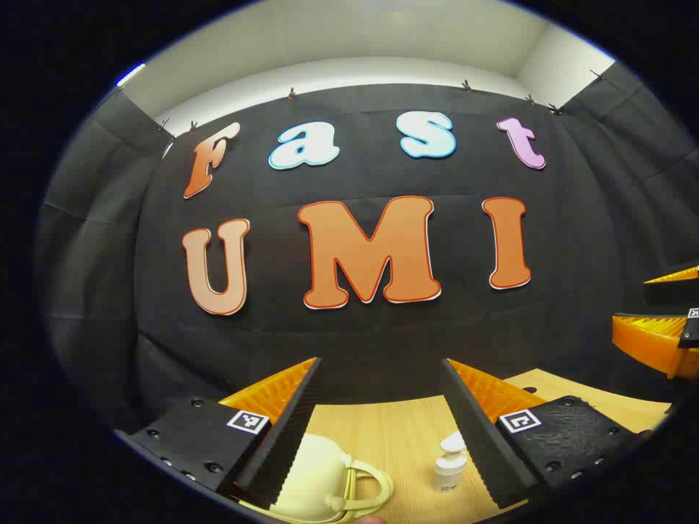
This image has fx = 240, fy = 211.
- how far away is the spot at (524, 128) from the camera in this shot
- The spot at (524, 128) appears at a camera distance of 21.6 in.
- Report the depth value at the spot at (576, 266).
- The z-distance from the camera to the spot at (576, 266) is 20.9 in.
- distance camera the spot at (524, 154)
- Relative to the camera, the spot at (524, 154) sits at a depth of 21.5 in.
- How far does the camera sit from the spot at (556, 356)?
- The spot at (556, 356) has a depth from the camera of 20.9 in.
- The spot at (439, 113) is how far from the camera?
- The range from the camera to the spot at (439, 113) is 22.8 in.
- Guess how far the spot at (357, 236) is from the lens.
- The picture puts the spot at (357, 236) at a depth of 23.0 in.
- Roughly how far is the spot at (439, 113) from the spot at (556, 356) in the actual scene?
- The estimated distance from the spot at (556, 356) to the spot at (439, 113) is 43.1 in.
